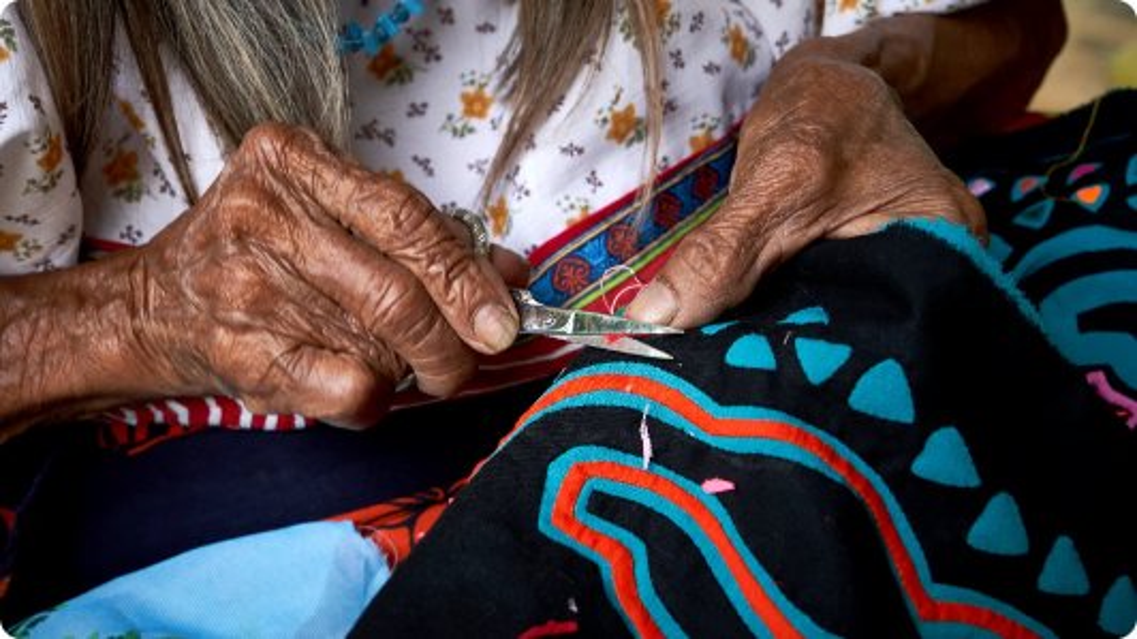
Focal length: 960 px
* **the scissors at 565,317 distance to camera (centimeters):** 30.5
* **the spot at 499,319 distance to camera (centimeters):** 30.5
* **the spot at 601,452 distance to camera (centimeters):** 27.6
* **the spot at 1039,146 distance to camera (centimeters):** 45.3
* **the spot at 678,377 distance to camera (centimeters):** 28.3
* **spatial distance the spot at 1039,146 to the scissors at 565,317 (centimeters):** 28.1
